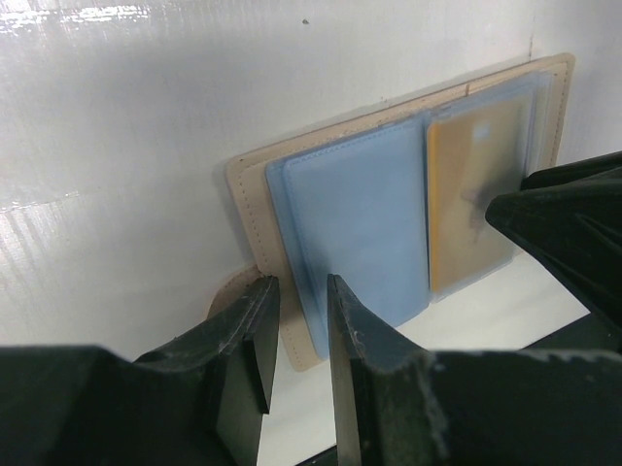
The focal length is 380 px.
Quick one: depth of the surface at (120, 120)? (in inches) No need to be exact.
4in, roughly.
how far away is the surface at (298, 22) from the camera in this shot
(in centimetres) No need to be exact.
It's about 12cm away.
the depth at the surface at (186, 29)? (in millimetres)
Roughly 107mm from the viewpoint.
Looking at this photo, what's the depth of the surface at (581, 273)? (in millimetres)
I'd estimate 140mm.
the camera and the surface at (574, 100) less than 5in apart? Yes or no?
no
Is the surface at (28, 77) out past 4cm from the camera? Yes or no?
yes
